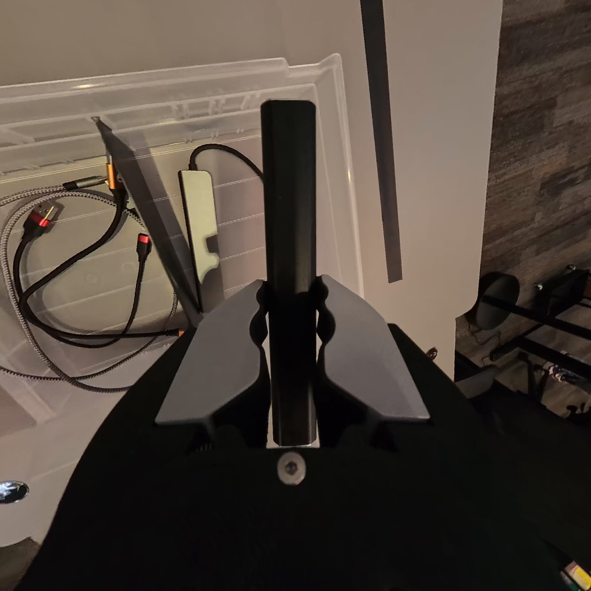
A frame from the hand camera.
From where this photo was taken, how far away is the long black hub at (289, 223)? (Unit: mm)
113
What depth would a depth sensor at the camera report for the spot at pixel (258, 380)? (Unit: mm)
73
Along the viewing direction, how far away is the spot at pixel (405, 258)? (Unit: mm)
354
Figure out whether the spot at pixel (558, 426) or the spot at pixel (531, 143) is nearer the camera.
spot at pixel (558, 426)
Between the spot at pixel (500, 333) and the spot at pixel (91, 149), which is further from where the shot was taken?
spot at pixel (500, 333)
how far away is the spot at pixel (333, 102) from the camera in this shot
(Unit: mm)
160
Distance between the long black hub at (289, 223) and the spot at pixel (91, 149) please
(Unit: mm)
180
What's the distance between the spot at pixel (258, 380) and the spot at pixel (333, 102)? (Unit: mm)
176
